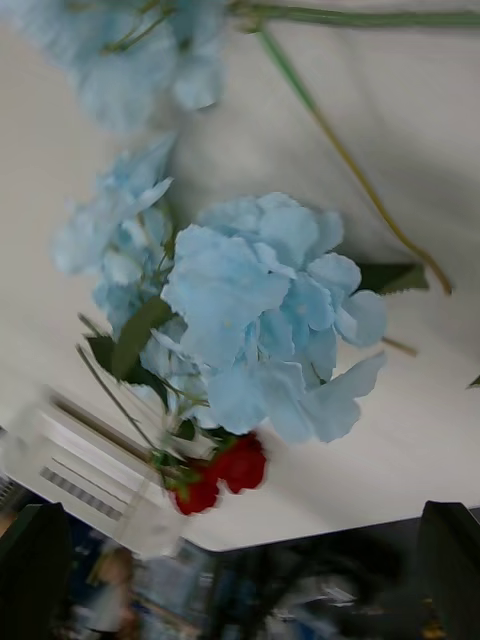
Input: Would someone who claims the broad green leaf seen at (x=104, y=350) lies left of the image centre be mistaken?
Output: no
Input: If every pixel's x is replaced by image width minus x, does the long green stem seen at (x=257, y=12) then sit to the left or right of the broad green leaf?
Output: left
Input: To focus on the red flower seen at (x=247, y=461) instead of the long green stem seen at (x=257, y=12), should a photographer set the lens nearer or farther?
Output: farther
